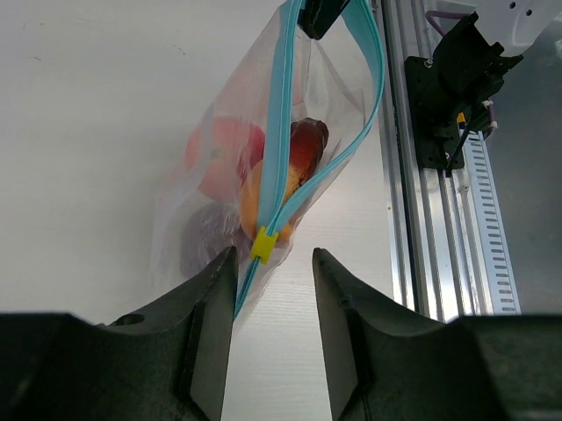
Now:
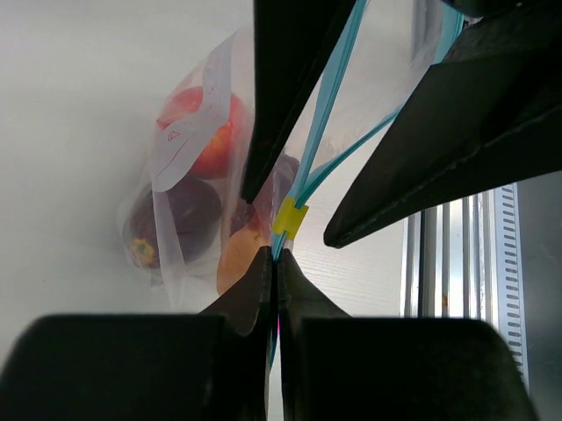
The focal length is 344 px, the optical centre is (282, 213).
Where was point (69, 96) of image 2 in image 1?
[75, 202]
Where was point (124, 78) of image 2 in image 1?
[119, 177]
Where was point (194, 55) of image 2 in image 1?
[177, 144]
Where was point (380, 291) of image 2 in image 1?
hidden
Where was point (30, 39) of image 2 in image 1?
[38, 160]
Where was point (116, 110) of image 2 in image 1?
[115, 208]
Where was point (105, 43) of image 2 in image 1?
[100, 149]
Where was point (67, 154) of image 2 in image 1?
[78, 256]
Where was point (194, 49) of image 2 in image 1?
[176, 138]
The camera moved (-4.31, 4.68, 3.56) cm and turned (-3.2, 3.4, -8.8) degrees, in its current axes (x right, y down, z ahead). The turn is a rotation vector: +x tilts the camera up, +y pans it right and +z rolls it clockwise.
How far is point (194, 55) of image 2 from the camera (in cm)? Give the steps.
Same point in image 1: (177, 144)
Lens distortion: small
With the camera's turn undone = (177, 144) rotated by (3.2, -3.4, 8.8) degrees = (166, 105)
Parallax in y = 105 - 55 = 50 px
Pixels from centre = 105 - 213 = -108 px
Depth = (focal length * move down - pixels from centre * move ahead) / parallax = (344 * 4.68 - (-108) * 3.56) / 50 = (1609.92 - (-384.48)) / 50 = 1994.4 / 50 = 39.9 cm
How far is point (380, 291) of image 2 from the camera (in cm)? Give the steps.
Same point in image 1: hidden, so can't triangulate
Depth by eye ~ 37.7 cm
